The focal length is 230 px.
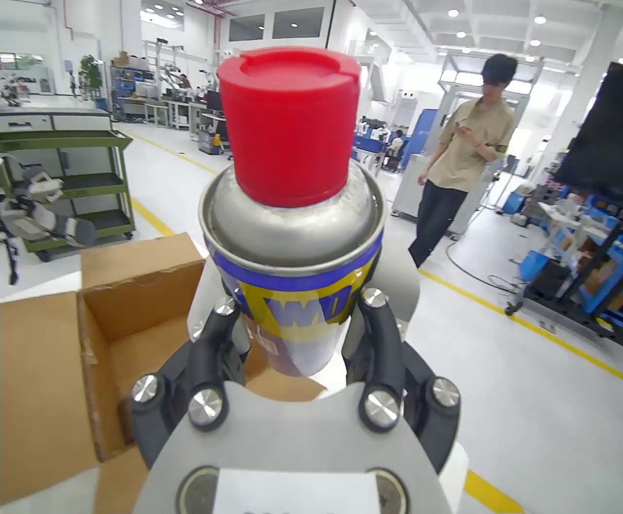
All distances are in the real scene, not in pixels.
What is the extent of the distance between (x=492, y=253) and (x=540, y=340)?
1491 millimetres

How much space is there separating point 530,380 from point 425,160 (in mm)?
2513

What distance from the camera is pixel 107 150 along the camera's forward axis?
60.19 inches

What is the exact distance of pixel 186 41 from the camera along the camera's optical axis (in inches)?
222.88

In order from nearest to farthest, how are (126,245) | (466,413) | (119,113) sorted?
1. (126,245)
2. (466,413)
3. (119,113)

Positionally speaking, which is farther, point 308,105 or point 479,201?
point 479,201

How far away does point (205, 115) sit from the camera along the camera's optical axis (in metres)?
4.328

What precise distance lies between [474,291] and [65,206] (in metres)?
3.258

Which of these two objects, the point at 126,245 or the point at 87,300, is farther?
the point at 126,245

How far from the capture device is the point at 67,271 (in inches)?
53.36

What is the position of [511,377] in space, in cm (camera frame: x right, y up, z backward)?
(123.4, -75.9, -125.6)

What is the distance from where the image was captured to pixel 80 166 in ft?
4.845

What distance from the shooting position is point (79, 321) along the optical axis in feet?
1.181

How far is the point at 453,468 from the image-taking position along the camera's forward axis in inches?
15.15

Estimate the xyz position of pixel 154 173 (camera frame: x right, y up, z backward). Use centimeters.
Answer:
(-192.1, 97.2, -298.6)

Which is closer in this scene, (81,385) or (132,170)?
(81,385)

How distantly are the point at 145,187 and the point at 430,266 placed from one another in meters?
3.164

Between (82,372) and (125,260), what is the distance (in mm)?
246

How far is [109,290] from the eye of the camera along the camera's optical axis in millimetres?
430

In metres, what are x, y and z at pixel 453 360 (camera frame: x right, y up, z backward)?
(0.899, -0.667, -1.326)

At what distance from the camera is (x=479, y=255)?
8.719 ft

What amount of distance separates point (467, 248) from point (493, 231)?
3.982ft

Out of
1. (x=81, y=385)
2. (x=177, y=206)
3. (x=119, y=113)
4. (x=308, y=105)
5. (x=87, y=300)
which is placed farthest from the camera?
(x=119, y=113)
